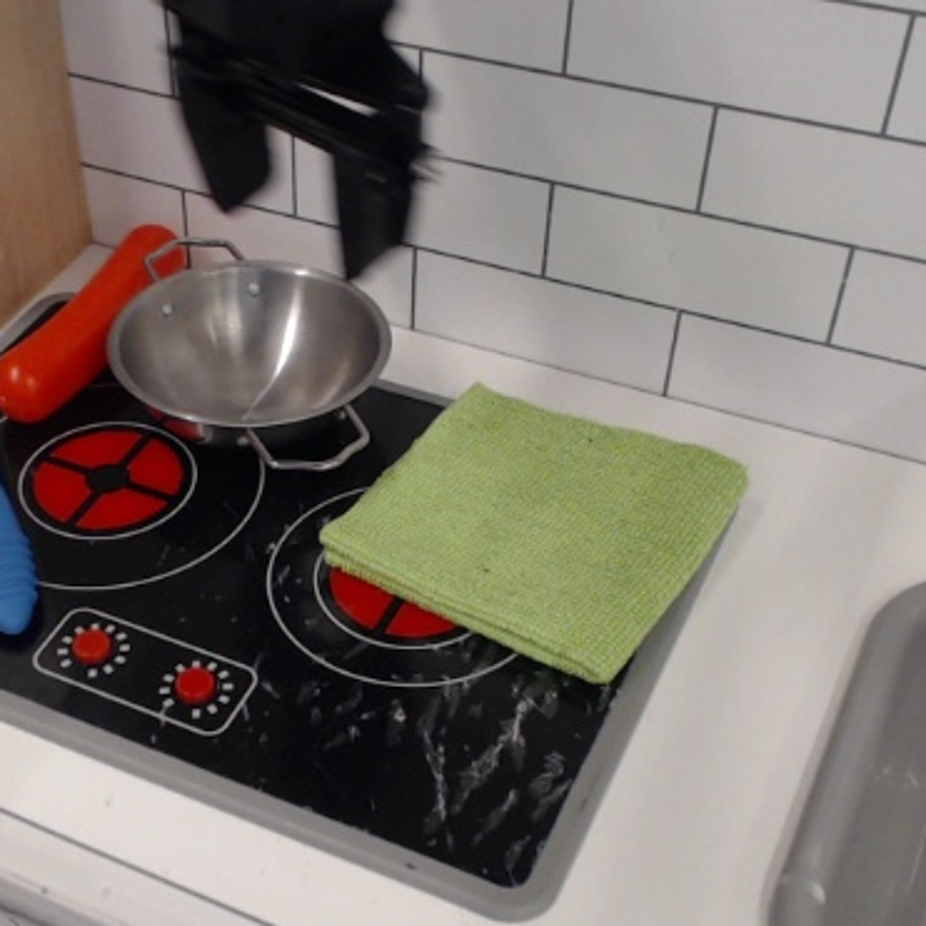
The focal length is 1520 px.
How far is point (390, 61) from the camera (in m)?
0.425
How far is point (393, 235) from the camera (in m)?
0.471
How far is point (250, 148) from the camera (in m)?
0.491
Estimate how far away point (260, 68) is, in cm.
43.0
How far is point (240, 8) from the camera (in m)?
0.423
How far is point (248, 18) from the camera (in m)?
0.424
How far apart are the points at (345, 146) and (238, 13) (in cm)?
4.7
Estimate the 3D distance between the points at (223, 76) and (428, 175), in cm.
7.6
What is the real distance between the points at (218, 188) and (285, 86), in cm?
4.8
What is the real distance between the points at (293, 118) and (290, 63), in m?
0.027
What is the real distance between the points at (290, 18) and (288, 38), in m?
0.006
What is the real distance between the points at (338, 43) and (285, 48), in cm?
1.9
